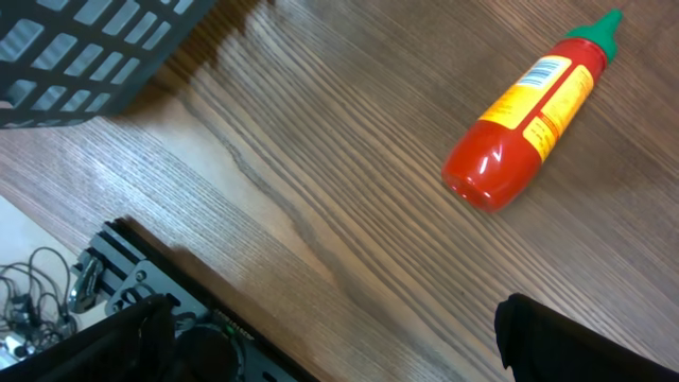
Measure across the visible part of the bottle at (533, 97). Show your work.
Real size: about 5.0 cm
Edge pixels: (515, 82), (566, 125)
Apparent size = sqrt((566 - 515)^2 + (125 - 82)^2) = 67 px
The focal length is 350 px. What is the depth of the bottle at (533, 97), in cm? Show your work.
Depth = focal length * real size / apparent size = 350 * 5.0 / 67 = 26.1 cm
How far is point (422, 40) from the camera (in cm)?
29.9
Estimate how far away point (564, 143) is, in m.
0.301
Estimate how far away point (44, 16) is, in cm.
16.8
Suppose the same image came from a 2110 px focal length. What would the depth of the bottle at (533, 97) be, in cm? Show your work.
Depth = focal length * real size / apparent size = 2110 * 5.0 / 67 = 157.5 cm
